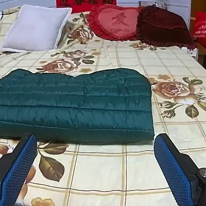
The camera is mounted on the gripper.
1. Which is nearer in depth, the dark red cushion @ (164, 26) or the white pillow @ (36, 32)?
The white pillow.
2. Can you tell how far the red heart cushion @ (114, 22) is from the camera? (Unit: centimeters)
123cm.
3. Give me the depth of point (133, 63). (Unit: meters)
0.80m.
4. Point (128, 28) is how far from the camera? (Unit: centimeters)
122cm.
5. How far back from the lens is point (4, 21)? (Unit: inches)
44in.
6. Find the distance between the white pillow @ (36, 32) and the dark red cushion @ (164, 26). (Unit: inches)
37in.
